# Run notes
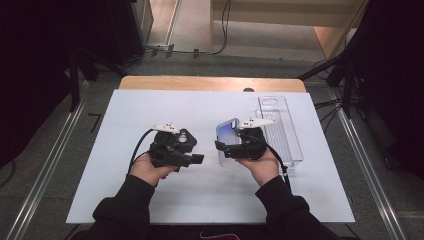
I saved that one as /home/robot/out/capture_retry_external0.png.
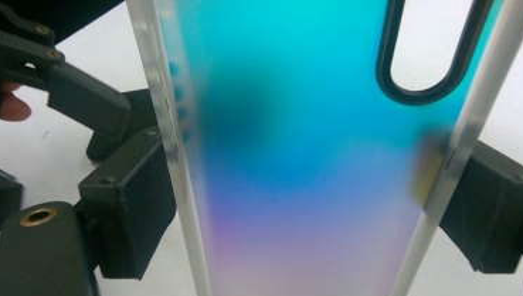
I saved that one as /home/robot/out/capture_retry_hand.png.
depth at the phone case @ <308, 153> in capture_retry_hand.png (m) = 0.079
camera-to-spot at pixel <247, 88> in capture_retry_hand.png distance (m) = 0.072
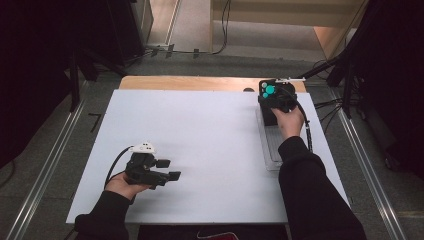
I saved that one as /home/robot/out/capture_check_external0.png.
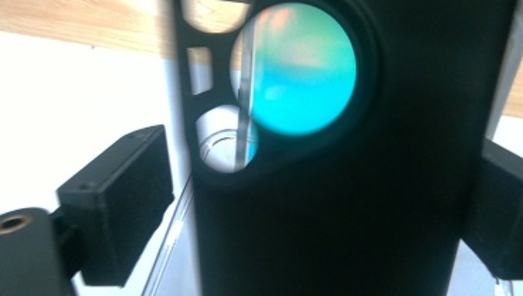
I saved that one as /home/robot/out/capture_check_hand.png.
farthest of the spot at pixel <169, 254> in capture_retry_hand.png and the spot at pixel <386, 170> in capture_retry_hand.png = spot at pixel <169, 254> in capture_retry_hand.png
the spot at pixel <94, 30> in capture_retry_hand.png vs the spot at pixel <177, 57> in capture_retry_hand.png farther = spot at pixel <94, 30> in capture_retry_hand.png
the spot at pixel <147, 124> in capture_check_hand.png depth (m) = 0.212
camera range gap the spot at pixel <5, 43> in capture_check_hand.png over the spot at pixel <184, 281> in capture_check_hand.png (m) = 0.112
